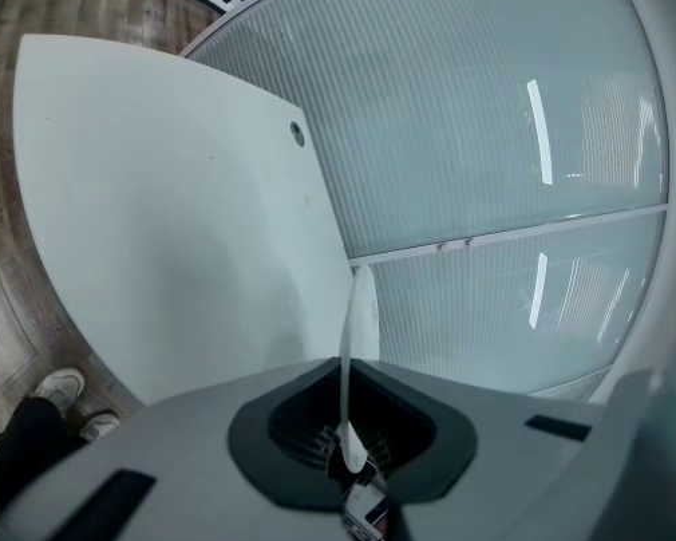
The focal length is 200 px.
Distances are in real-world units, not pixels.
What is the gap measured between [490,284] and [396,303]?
14.63 inches

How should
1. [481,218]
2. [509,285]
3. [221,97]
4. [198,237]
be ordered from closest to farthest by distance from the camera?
[198,237], [221,97], [481,218], [509,285]

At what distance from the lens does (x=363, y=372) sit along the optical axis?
88 millimetres

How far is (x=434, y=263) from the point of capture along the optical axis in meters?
0.668

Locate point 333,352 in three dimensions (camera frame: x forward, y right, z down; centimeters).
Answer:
(47.0, -1.1, 20.0)

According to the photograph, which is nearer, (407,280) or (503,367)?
(407,280)

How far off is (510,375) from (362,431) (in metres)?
1.284

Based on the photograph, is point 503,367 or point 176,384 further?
point 503,367

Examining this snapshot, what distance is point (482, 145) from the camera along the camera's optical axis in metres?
0.461

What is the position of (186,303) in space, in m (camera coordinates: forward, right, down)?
(0.172, -0.148, 0.033)

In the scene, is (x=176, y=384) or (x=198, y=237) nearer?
(x=176, y=384)

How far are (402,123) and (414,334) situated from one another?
31.48 inches

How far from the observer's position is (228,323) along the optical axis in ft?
0.708

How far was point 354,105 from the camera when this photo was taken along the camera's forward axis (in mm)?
499

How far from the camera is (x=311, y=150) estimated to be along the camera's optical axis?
1.625 ft

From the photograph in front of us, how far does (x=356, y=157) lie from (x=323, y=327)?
0.507m

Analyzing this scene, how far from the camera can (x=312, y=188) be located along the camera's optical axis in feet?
1.575

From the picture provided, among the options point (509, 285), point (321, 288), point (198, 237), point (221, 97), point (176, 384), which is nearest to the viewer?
point (176, 384)

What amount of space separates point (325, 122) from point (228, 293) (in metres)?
0.590

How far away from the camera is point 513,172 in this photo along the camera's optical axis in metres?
0.466

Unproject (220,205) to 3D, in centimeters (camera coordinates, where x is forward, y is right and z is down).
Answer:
(22.3, -14.5, -7.9)

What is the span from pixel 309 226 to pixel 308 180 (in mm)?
125

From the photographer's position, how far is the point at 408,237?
0.660 meters
